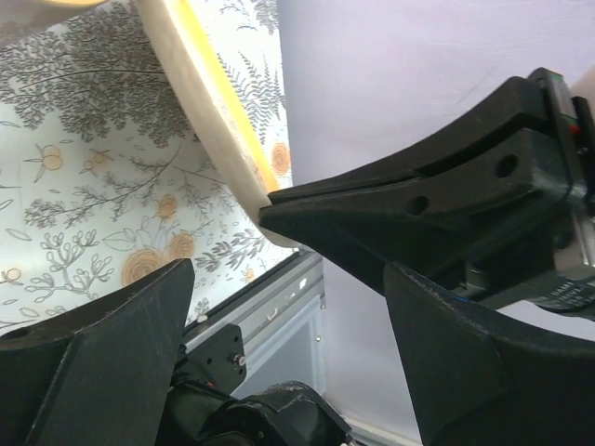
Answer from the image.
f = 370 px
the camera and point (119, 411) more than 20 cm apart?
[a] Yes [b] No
b
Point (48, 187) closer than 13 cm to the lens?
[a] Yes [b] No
b
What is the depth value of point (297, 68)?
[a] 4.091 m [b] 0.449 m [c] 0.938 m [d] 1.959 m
b
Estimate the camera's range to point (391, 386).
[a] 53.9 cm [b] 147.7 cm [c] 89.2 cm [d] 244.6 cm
a
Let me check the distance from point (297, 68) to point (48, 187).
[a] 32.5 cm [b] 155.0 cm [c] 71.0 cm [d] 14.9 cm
a
